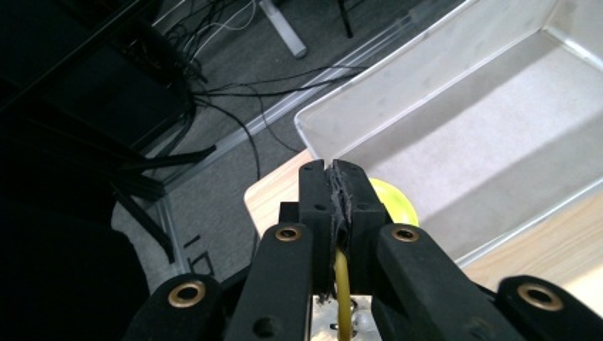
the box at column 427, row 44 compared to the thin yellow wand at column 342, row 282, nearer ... thin yellow wand
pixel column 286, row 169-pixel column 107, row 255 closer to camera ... pixel column 286, row 169
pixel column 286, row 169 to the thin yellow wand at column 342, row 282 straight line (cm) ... 56.8
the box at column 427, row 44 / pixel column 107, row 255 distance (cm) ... 142.3
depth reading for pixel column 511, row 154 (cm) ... 50.0
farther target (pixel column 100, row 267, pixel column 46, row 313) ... pixel column 100, row 267
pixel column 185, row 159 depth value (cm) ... 150.9
